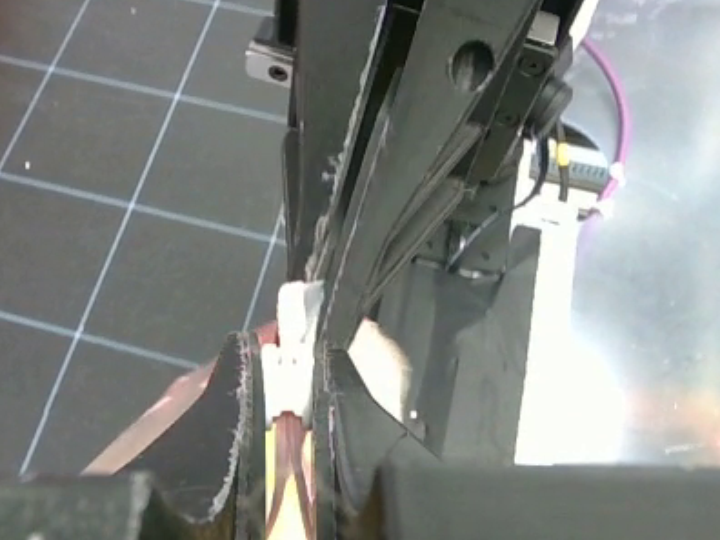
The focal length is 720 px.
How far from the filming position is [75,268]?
489 millimetres

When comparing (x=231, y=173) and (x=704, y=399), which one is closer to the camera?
(x=704, y=399)

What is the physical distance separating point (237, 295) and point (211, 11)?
0.868 feet

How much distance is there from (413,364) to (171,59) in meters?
0.32

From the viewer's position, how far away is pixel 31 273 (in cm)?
48.5

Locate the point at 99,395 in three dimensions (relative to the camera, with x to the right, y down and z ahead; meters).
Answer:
(-0.170, 0.082, 0.453)

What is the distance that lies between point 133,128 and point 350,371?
1.558ft

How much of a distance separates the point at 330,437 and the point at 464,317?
0.41 metres

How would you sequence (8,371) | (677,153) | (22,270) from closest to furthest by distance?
(8,371) → (22,270) → (677,153)

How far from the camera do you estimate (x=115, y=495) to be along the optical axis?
0.03 m

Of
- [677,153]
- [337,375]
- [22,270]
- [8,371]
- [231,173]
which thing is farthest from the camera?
[677,153]

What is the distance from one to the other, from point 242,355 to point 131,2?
55.7 cm

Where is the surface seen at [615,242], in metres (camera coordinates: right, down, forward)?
(0.184, -0.020, 0.531)

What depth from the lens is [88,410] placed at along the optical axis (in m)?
0.45

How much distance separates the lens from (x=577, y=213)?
1.764 feet

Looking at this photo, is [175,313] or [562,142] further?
[562,142]

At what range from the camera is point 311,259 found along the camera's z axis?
151 millimetres

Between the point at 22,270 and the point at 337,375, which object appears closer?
the point at 337,375

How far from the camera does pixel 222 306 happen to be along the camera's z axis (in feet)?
1.60

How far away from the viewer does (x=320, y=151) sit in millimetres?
145

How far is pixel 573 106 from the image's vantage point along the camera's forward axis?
581 mm

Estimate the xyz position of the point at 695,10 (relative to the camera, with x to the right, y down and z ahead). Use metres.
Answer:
(0.290, -0.226, 0.636)

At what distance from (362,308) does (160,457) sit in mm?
78
